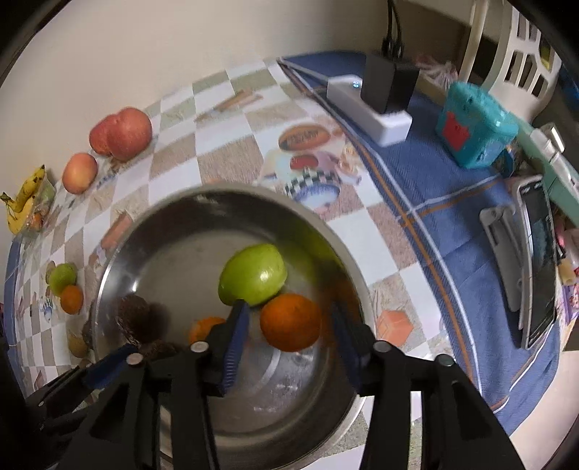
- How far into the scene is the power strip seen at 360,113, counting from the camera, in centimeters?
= 20.5
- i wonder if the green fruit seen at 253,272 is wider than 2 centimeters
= Yes.
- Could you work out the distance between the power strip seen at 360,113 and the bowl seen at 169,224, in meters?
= 0.229
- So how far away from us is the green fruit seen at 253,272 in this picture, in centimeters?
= 13.9
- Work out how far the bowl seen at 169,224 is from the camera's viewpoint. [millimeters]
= 179
